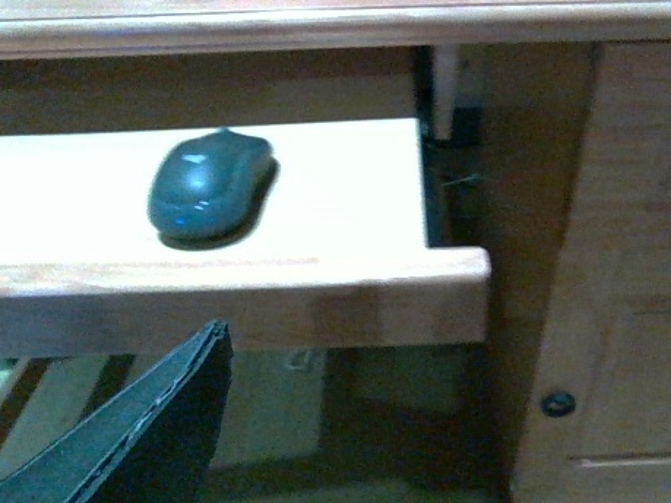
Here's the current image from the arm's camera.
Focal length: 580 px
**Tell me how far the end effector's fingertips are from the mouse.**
23 centimeters

